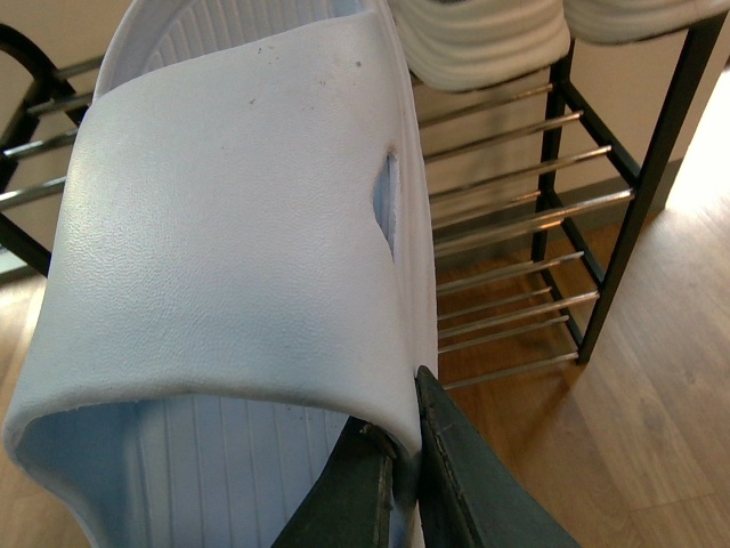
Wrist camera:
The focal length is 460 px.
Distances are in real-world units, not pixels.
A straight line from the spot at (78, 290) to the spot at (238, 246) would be 30 mm long.
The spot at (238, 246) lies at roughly 77 mm from the camera.
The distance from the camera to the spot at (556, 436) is 598 mm.
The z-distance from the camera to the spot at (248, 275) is 74 mm.
